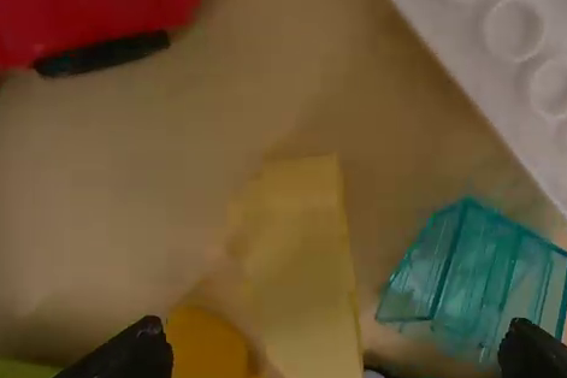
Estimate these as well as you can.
the white studded plate at (513, 31) from gripper fingertips:
3 inches.
Up/down (gripper camera) from the gripper axis to the slim yellow block at (302, 284):
Up.
sensor-to-slim yellow block at (302, 284) distance:
4 inches.
